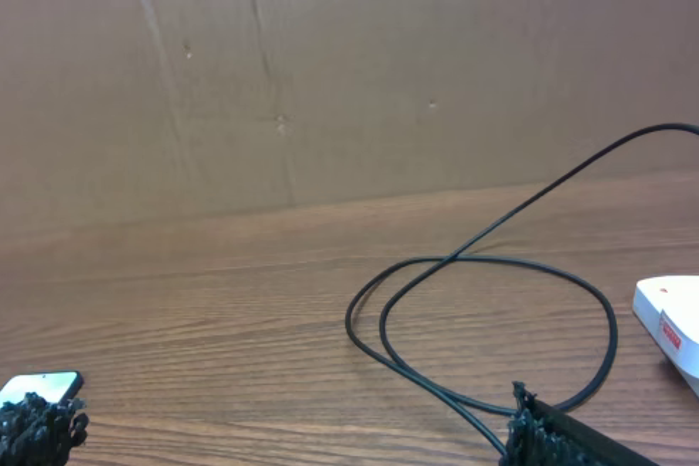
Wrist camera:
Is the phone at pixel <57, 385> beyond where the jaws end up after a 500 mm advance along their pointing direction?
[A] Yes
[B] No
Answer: [B] No
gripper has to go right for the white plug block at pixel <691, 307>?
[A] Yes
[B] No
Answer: [A] Yes
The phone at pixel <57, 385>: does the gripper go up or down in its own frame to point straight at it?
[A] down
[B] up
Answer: [A] down
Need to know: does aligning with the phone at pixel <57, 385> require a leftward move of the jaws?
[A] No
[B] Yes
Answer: [B] Yes
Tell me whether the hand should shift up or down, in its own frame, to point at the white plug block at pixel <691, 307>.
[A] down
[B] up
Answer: [A] down
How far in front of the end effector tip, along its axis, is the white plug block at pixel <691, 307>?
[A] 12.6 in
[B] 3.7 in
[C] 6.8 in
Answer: [C] 6.8 in
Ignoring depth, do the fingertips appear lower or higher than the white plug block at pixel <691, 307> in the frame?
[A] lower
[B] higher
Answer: [A] lower
